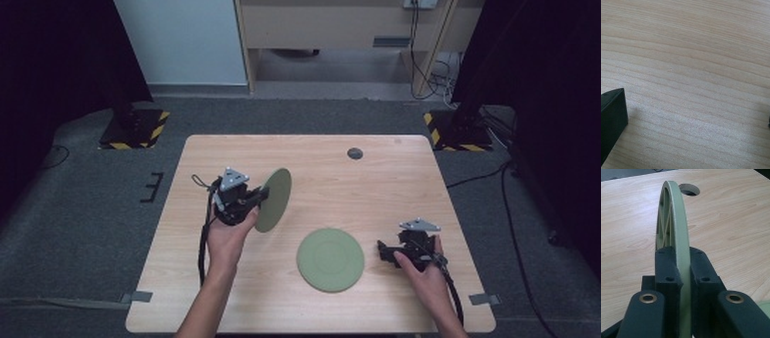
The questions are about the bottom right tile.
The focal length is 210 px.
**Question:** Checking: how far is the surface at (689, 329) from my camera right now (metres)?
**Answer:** 0.083 metres

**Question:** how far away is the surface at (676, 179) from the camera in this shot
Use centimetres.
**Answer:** 48.6 centimetres

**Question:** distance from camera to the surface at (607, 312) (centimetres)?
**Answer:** 24.2 centimetres

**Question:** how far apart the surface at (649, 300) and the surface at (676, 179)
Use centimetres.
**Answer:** 45.3 centimetres

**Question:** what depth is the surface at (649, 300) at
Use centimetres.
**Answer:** 7.2 centimetres

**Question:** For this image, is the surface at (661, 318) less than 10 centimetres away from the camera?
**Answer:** Yes

